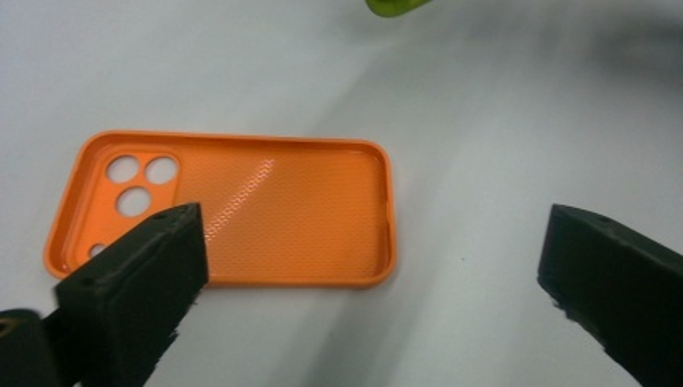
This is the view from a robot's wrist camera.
Say which is nearer to the lens: point (640, 332) or the rounded orange phone case at (240, 210).
point (640, 332)

Find the distance between point (553, 99) and the camera. Say it as you would aloud.
twenty-one centimetres

How much distance separates the camera from point (524, 237)? Say it as you would aloud.
seventeen centimetres

